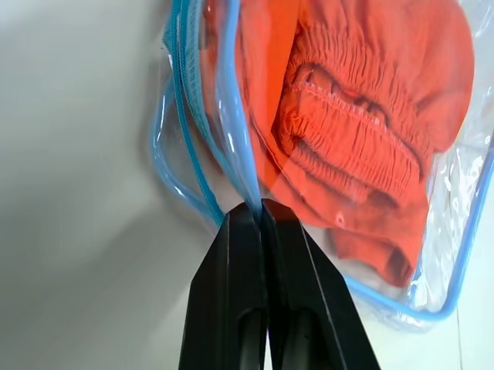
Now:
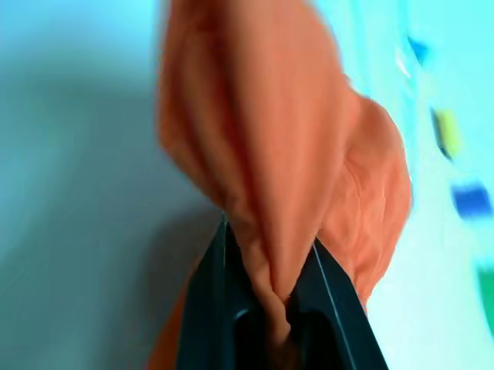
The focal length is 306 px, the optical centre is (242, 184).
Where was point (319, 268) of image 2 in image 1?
on the gripper
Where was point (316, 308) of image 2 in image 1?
on the gripper
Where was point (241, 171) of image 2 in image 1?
moved
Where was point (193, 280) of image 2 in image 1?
on the gripper
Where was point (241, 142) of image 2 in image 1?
moved
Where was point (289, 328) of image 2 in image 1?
moved
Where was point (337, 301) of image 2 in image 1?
on the gripper
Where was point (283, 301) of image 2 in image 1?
moved
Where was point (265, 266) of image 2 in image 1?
moved
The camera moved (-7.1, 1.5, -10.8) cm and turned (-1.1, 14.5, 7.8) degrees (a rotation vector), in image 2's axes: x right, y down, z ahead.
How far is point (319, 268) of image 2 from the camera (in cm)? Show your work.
Match in image 1: it moves with the camera, so can't triangulate
Depth ≈ 6.3 cm
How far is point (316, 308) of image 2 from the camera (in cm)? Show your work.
Match in image 1: it moves with the camera, so can't triangulate
Depth ≈ 5.8 cm
